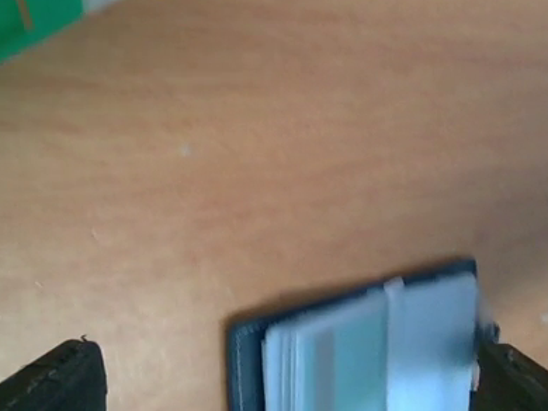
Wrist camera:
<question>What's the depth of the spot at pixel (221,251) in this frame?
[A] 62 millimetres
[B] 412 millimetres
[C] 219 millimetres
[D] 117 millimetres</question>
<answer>C</answer>
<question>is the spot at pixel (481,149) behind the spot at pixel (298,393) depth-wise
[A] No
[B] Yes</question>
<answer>B</answer>
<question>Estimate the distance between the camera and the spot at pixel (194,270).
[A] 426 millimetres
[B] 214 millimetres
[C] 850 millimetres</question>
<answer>B</answer>
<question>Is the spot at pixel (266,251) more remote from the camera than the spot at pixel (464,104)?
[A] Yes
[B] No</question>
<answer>B</answer>
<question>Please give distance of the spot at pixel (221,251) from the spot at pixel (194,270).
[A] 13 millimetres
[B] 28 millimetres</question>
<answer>A</answer>
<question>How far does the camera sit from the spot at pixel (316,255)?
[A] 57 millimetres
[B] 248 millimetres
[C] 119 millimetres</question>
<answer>B</answer>
